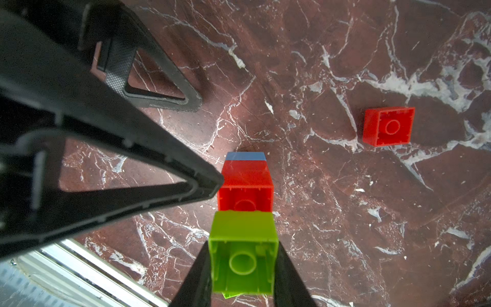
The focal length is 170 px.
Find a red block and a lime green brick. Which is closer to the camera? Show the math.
Red block: pixel (387, 127), depth ≈ 16.4 cm
Lime green brick: pixel (243, 241), depth ≈ 7.7 cm
Depths: 7.7 < 16.4
Closer: lime green brick
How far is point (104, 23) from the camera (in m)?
0.099
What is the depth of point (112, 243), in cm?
23.3
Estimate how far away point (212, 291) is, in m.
0.083
